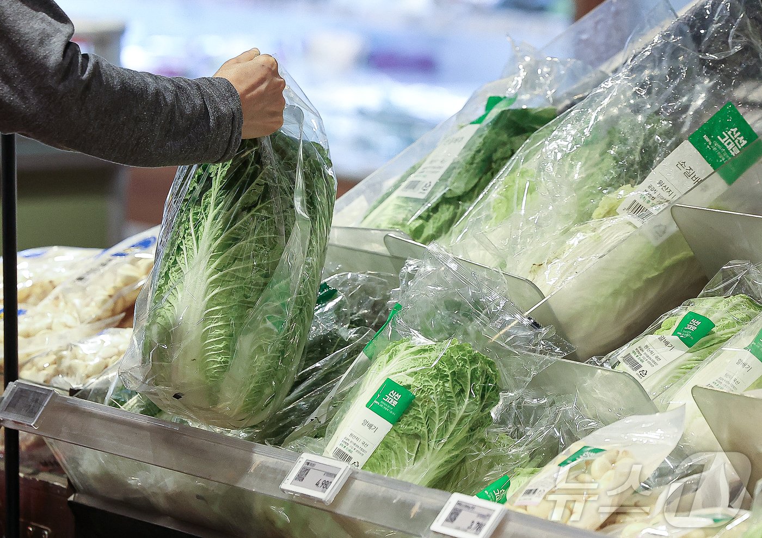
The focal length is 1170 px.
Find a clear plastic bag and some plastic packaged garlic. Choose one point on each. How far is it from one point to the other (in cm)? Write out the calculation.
Clear plastic bag: pixel (236, 277), depth ≈ 131.3 cm
Plastic packaged garlic: pixel (600, 471), depth ≈ 114.5 cm
Offset across the image ≈ 42.0 cm
Depth offset = 131.3 - 114.5 = 16.8 cm
Straight-line distance = √(offset across the image² + depth offset²) = √(42.0² + 16.8²) = 45.2 cm
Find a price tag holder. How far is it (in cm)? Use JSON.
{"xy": [317, 477], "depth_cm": 119.2}
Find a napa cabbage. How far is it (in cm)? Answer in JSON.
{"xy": [430, 411], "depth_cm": 124.5}
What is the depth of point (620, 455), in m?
1.152
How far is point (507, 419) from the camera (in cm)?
137.7
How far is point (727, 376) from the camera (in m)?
1.271
